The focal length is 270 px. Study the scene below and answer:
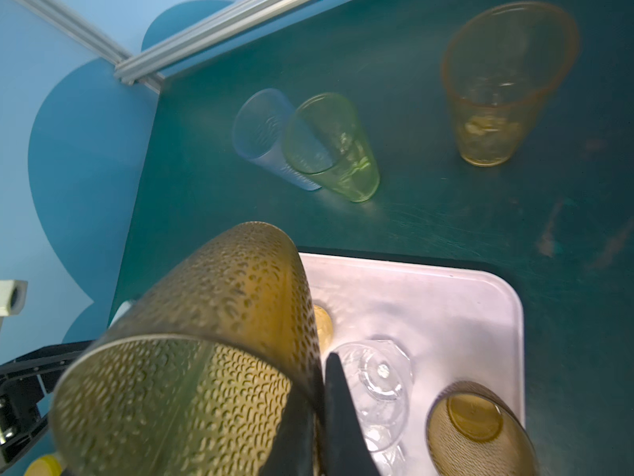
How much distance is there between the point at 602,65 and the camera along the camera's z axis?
0.913 ft

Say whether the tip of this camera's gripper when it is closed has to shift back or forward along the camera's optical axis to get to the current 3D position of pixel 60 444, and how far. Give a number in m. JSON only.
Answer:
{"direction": "back", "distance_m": 0.025}

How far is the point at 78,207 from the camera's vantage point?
575 mm

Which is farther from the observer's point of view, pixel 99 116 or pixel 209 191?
pixel 99 116

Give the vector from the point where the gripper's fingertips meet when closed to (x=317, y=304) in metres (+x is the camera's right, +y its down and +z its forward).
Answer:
(0.003, 0.042, 0.286)

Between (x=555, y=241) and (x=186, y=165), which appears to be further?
(x=186, y=165)

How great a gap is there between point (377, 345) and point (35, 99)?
765 millimetres

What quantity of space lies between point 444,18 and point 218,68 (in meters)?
0.47

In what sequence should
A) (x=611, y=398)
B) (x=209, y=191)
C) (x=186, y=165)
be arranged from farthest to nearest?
(x=186, y=165)
(x=209, y=191)
(x=611, y=398)

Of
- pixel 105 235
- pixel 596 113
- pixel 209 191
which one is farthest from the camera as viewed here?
pixel 105 235

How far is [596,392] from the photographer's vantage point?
25.3 cm

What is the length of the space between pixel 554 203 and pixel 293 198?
32.1 centimetres

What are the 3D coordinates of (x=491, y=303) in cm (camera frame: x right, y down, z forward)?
(18.2, 6.3, 29.3)

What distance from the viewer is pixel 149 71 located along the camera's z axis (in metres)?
0.59

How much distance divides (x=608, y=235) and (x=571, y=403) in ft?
0.49

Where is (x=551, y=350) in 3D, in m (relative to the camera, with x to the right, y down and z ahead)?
(0.222, 0.099, 0.269)

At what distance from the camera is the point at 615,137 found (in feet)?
0.88

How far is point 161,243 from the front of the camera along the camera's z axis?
1.878 ft

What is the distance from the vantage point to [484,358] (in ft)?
0.95

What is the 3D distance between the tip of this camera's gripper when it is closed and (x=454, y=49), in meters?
0.25

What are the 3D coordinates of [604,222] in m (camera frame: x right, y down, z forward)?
(0.273, -0.014, 0.263)

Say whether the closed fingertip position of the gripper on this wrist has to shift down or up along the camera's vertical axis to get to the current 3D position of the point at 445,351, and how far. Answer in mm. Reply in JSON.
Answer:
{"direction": "down", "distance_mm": 71}

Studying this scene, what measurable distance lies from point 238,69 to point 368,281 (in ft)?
1.64

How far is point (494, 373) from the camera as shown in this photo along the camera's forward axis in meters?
0.28

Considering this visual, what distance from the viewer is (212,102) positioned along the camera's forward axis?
1.882ft

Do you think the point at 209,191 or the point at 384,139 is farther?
the point at 209,191

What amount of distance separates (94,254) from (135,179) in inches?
7.68
